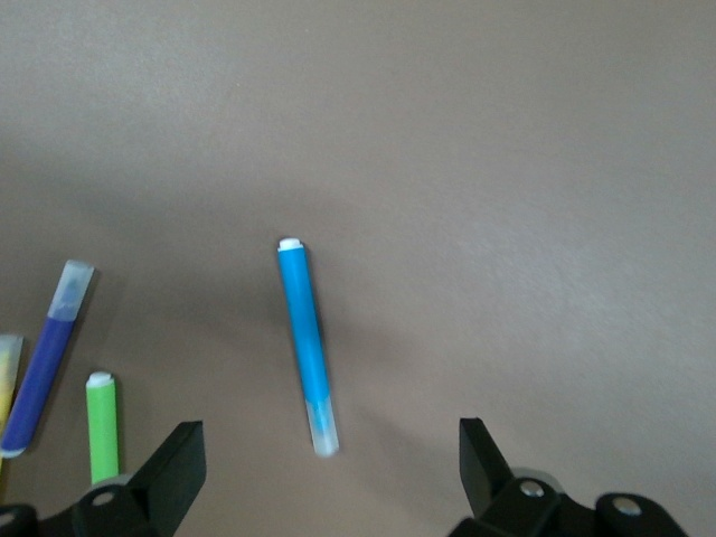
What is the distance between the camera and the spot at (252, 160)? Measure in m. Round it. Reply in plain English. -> Estimated at 0.26 meters.
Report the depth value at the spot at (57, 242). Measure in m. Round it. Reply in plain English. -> That's 0.27 meters.
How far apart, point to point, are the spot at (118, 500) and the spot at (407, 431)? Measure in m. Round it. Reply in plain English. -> About 0.20 meters.
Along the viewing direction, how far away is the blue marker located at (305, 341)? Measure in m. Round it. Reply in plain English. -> Roughly 0.26 meters from the viewpoint.
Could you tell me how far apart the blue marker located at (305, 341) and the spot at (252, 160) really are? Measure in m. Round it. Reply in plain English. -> They're about 0.11 meters apart.
